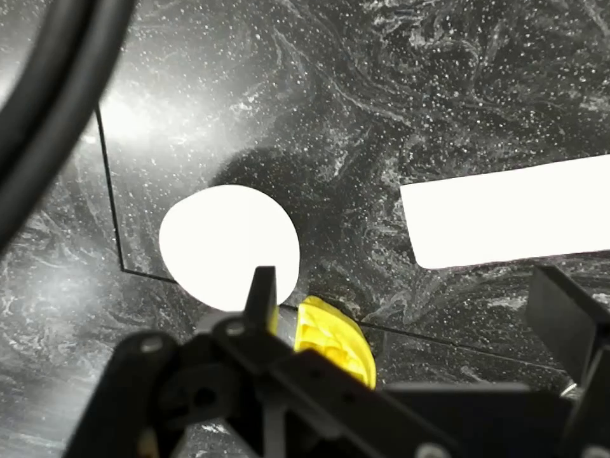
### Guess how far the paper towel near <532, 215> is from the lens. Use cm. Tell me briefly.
Maybe 35.1 centimeters.

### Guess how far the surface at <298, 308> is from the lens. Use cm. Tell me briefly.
Maybe 45.3 centimeters.

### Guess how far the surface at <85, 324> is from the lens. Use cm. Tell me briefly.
Maybe 54.0 centimeters.

